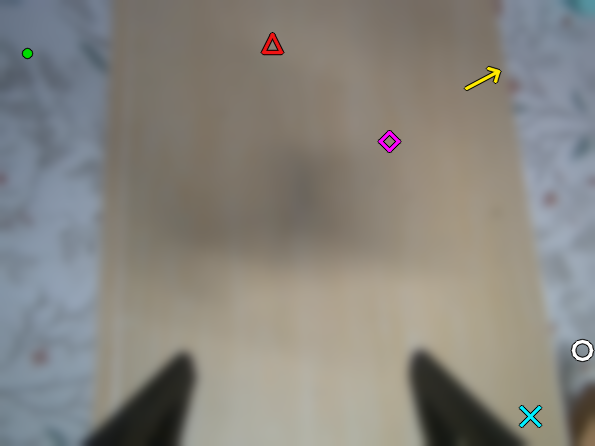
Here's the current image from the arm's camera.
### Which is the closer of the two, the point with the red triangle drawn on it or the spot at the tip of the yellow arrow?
The point with the red triangle drawn on it

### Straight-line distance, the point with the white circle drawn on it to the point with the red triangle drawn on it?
~0.368 m

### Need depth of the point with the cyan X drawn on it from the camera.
~0.176 m

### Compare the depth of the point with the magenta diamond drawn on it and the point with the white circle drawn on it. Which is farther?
The point with the white circle drawn on it

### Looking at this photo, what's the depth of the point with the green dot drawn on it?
~0.195 m

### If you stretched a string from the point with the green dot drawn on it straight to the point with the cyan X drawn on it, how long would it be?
~0.451 m

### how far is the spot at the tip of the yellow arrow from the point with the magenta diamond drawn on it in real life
~0.123 m

